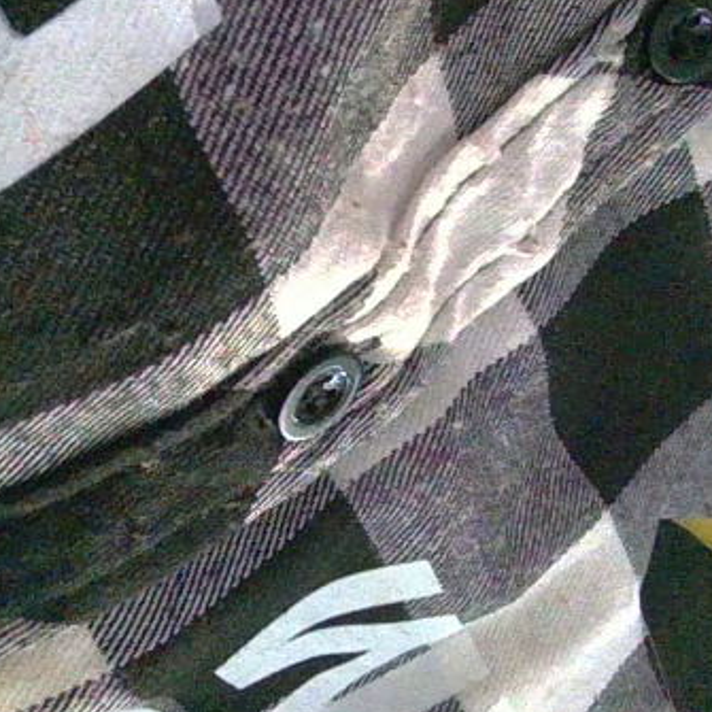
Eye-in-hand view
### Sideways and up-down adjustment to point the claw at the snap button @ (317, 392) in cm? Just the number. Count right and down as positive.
0.1, -1.0

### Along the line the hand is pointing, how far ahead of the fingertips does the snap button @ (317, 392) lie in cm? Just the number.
0.9

